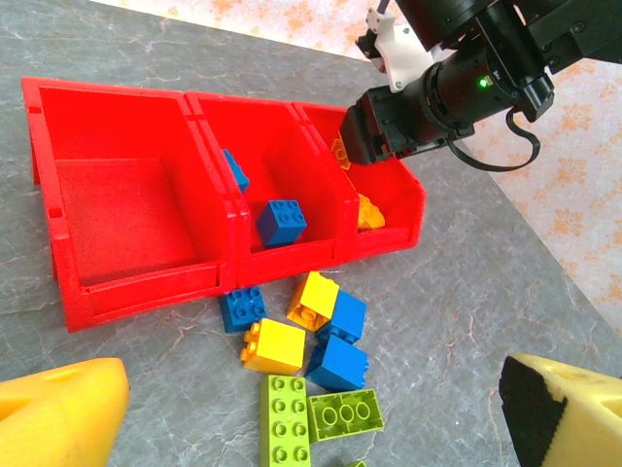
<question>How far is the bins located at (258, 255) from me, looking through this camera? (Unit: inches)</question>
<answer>12.5 inches</answer>
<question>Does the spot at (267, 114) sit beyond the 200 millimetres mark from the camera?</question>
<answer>Yep</answer>
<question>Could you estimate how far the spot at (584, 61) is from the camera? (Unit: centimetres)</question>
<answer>65.9 centimetres</answer>
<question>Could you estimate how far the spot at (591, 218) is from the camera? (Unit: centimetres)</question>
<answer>67.8 centimetres</answer>
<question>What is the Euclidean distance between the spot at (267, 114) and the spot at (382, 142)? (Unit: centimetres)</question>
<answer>12.8 centimetres</answer>
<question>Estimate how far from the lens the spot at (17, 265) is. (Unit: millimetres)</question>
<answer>275 millimetres</answer>
